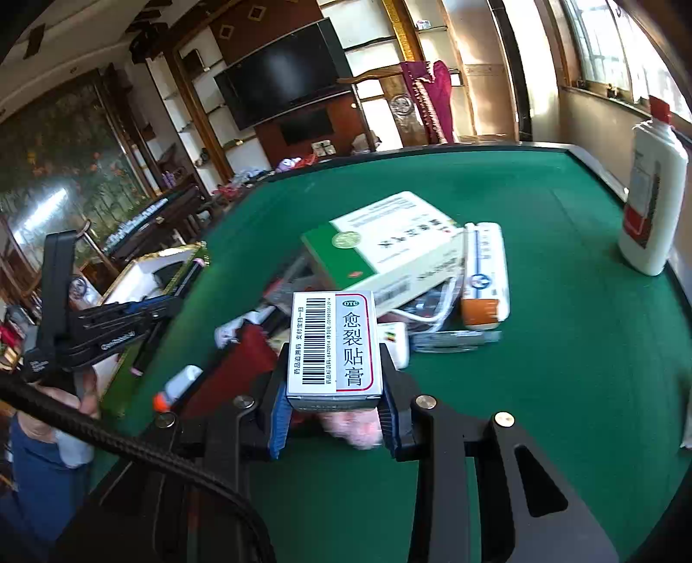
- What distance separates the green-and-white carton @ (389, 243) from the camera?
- 0.17 m
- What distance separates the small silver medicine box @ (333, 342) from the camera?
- 0.10 m
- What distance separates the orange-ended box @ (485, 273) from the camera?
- 0.20 m
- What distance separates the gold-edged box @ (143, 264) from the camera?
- 0.46 m
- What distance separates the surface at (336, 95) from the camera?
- 1.69 m
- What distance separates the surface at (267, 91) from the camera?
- 1.77 m
